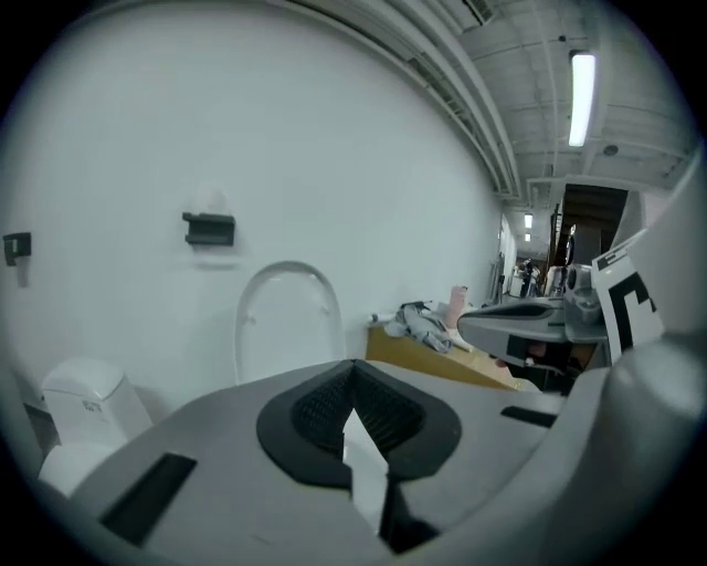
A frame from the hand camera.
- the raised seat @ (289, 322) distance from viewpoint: 51.9 centimetres
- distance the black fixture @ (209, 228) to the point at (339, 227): 54.3 centimetres
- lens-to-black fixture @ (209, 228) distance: 45.6 centimetres
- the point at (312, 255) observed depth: 72.7 centimetres
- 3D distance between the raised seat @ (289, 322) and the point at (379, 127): 114.5 centimetres
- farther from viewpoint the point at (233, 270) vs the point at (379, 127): the point at (379, 127)
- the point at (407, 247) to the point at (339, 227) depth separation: 29.6 centimetres
